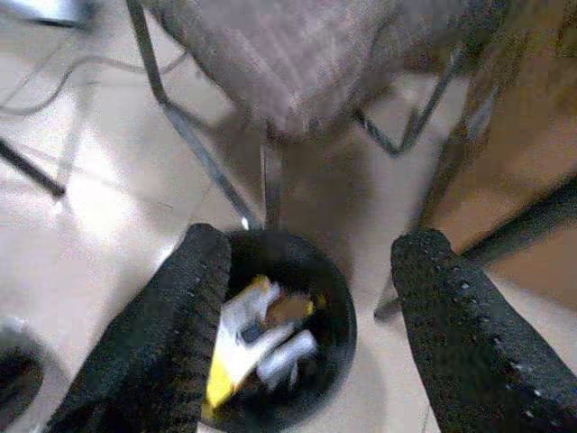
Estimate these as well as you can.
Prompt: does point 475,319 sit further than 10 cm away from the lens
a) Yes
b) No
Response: b

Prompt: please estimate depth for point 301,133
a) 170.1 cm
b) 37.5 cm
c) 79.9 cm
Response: b

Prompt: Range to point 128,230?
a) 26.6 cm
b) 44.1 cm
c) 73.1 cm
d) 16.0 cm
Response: c

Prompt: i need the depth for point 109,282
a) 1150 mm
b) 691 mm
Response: b

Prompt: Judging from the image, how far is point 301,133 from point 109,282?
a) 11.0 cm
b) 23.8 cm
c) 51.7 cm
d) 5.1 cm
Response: c

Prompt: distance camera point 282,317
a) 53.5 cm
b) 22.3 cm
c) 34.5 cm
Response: a

